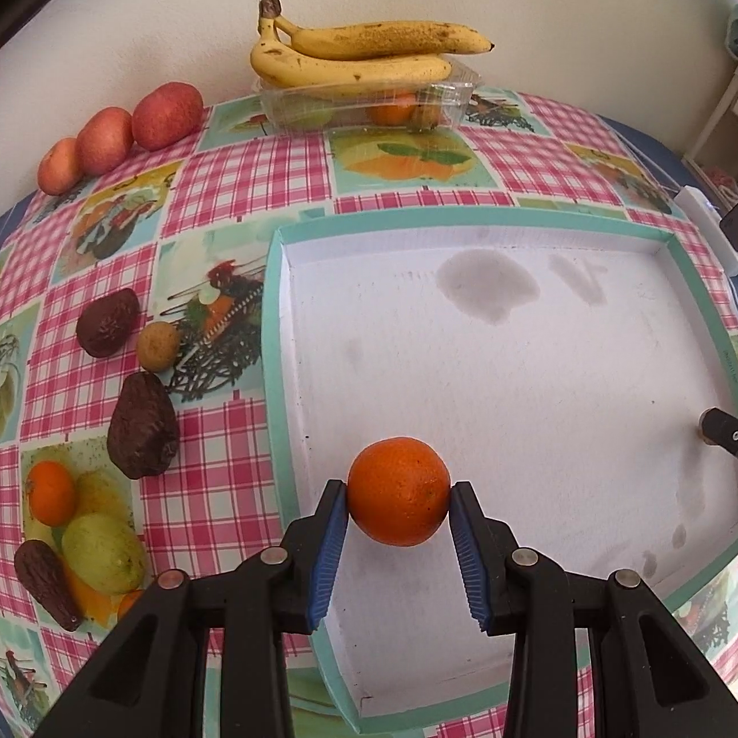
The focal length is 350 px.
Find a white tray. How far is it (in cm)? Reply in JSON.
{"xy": [558, 352], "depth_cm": 17.5}
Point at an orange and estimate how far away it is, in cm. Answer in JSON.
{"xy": [396, 481], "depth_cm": 11.0}
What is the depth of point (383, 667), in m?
0.121
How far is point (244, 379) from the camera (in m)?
0.161
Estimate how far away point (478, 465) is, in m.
0.153
